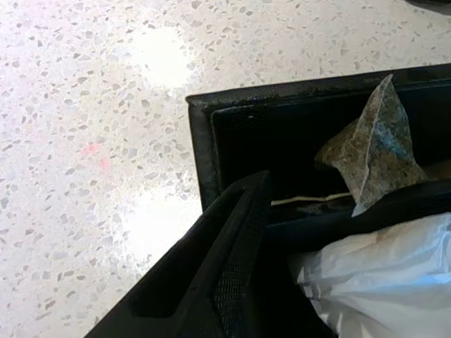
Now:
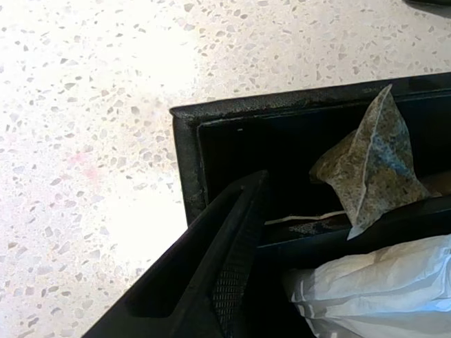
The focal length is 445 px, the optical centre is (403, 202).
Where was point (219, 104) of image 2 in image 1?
[232, 92]
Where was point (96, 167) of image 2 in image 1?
[108, 158]
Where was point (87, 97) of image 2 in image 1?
[99, 90]
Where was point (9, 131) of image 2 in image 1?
[25, 123]
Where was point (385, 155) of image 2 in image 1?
[387, 140]
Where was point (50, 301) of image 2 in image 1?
[66, 285]
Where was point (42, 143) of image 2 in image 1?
[57, 134]
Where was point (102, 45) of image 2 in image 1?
[113, 41]
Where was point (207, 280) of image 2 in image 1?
on the gripper
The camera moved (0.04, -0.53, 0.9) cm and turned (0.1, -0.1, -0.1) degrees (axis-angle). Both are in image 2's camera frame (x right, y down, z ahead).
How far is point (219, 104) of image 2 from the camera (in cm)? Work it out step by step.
Same point in image 1: (232, 92)
Lens distortion: small
Corrected for the turn = (232, 92) rotated by (-0.1, 0.1, 0.1) degrees = (233, 93)
Shift in x = 233 - 219 = 14 px
Pixels from centre = 233 - 403 = -170 px
Depth = (focal length · move right - pixels from centre · move ahead) / shift = (445 · 0.04 - (-170) · 0.9) / 14 = (17.8 - (-153)) / 14 = 170.8 / 14 = 12.2 cm
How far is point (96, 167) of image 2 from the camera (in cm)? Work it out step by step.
Same point in image 1: (108, 158)
Lens distortion: too large to triangulate
Depth ≈ 20.6 cm
